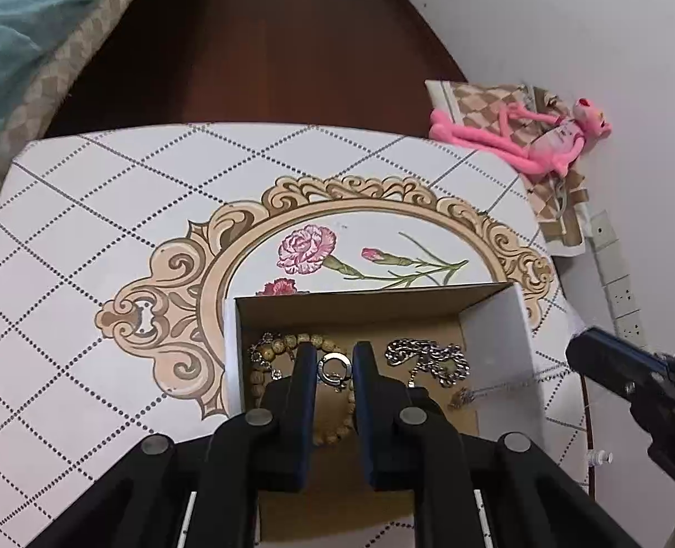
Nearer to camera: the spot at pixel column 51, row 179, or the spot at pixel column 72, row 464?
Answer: That's the spot at pixel column 72, row 464.
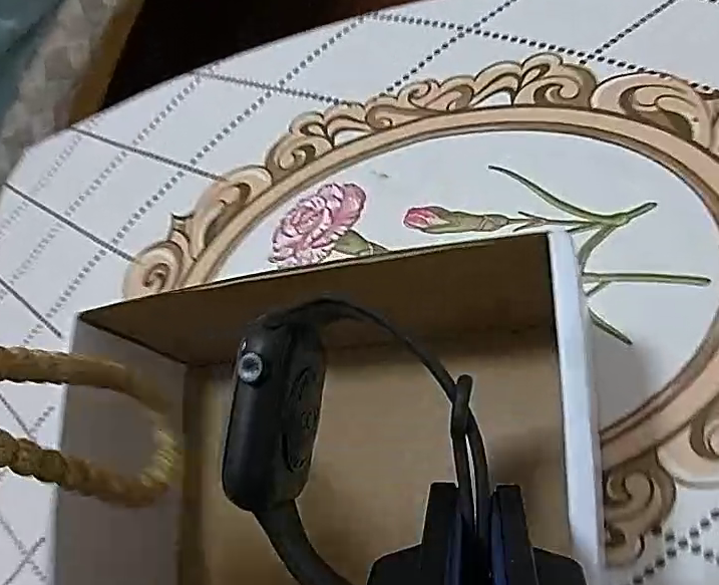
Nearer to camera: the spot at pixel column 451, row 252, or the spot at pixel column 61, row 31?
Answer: That's the spot at pixel column 451, row 252.
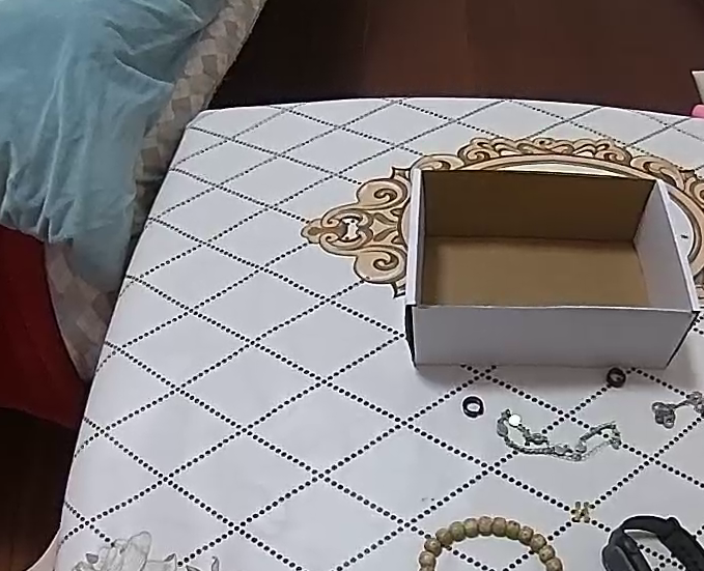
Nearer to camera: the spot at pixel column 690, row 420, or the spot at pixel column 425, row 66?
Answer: That's the spot at pixel column 690, row 420.
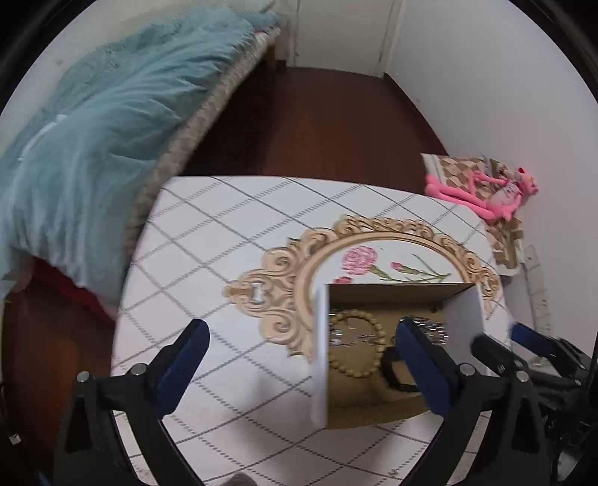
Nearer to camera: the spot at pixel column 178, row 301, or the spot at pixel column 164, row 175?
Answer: That's the spot at pixel column 178, row 301.
